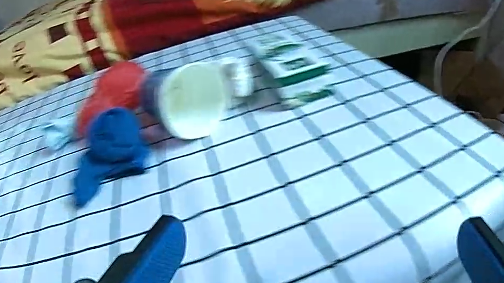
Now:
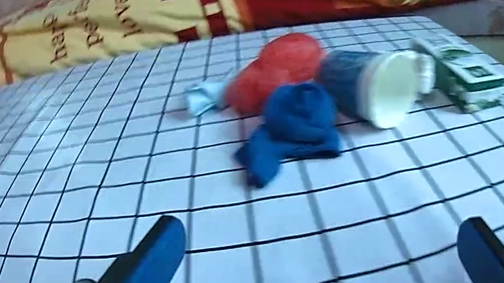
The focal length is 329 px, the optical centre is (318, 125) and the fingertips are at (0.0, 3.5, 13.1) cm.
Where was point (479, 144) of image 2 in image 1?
[289, 141]
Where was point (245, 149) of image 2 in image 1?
[78, 175]
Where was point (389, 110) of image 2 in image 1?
[195, 120]
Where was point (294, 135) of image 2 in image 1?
[107, 157]
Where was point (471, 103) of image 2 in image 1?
[289, 98]
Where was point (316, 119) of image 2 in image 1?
[120, 140]
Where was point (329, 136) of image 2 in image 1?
[138, 154]
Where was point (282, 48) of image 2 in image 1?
[108, 78]
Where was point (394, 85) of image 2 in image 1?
[196, 95]
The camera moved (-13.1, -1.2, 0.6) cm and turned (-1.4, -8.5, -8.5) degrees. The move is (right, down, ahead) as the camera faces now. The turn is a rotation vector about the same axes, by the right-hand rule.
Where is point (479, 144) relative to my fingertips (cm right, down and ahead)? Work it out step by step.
Match in image 1: (289, 141)
Lens distortion: too large to triangulate
Estimated depth ≈ 27.5 cm
Right of the camera ≈ 14.7 cm
Down from the camera ≈ 1.7 cm
From the fingertips = (right, down, depth) - fingertips = (14.7, 1.7, 27.5) - (0.0, 3.5, 13.1) = (14.7, -1.8, 14.4) cm
Would the fingertips close on that exact spot? no
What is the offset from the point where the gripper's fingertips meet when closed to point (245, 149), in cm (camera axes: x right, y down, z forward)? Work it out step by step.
Match in image 1: (78, 175)
Lens distortion: too large to triangulate
Estimated depth ≈ 26.6 cm
Right of the camera ≈ -6.1 cm
Down from the camera ≈ 2.0 cm
From the fingertips = (right, down, depth) - fingertips = (-6.1, 2.0, 26.6) - (0.0, 3.5, 13.1) = (-6.1, -1.5, 13.5) cm
Would the fingertips close on that exact spot? no
